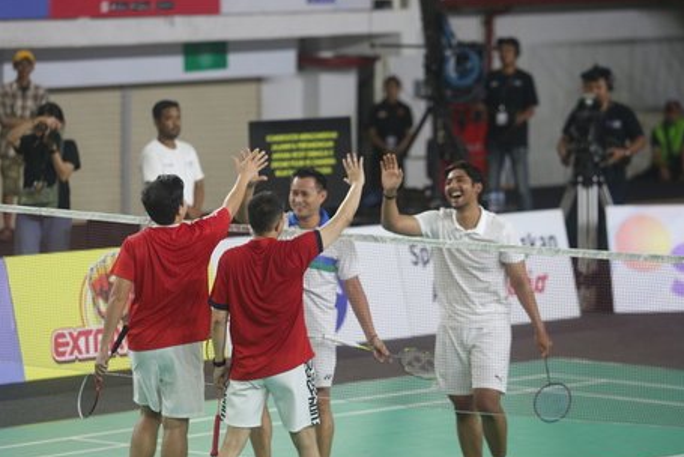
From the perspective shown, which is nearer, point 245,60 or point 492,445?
point 492,445

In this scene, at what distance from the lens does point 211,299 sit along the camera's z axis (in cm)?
1215

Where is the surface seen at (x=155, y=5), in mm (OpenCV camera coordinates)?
(-2553, -3058, 27871)

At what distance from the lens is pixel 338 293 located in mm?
19406

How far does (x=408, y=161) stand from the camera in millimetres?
31549

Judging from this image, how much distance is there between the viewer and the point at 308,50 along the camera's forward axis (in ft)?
102

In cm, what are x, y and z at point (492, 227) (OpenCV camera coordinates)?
(98, 0, 1334)

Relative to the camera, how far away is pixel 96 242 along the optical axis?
19.3 meters

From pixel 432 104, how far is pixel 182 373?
14837 mm

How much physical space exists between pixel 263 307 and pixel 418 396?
5.76 metres

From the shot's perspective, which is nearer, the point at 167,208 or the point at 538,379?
the point at 167,208

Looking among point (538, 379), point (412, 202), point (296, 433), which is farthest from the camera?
point (412, 202)

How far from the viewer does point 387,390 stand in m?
17.0

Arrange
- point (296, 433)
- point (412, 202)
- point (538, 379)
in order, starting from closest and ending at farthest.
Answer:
point (296, 433)
point (538, 379)
point (412, 202)

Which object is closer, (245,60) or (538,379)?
(538,379)

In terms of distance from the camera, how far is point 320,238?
12.1m

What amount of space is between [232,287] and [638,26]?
2631 centimetres

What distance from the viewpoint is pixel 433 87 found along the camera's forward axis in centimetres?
2690

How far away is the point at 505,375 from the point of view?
516 inches

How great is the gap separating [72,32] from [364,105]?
688cm

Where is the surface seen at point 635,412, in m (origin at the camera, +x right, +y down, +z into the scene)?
(2.28, 1.43, 15.87)

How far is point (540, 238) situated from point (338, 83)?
918 cm

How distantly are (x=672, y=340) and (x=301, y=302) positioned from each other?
925cm
